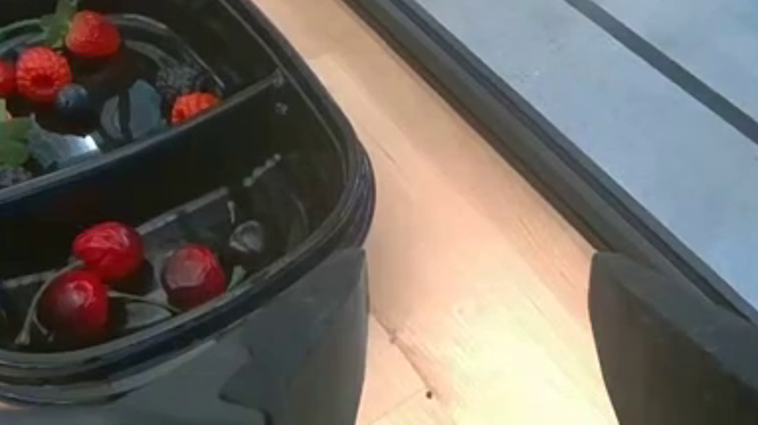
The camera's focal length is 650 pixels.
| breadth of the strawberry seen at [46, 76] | 2.3 cm. |
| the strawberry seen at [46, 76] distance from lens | 29.1 cm. |
